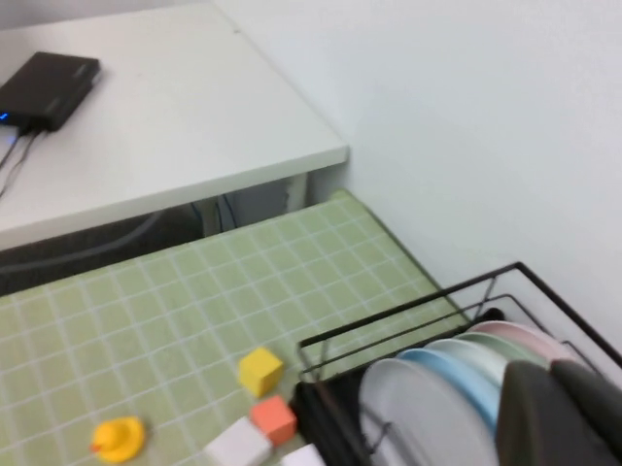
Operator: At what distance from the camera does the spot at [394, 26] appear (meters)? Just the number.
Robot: 0.788
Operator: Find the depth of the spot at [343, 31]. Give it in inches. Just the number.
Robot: 35.6
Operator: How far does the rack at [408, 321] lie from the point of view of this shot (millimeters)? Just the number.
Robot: 769
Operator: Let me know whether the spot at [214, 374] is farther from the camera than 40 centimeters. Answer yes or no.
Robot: Yes
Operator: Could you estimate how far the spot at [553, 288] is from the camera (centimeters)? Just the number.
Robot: 66.4
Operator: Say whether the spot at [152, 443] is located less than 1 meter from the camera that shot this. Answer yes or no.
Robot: Yes
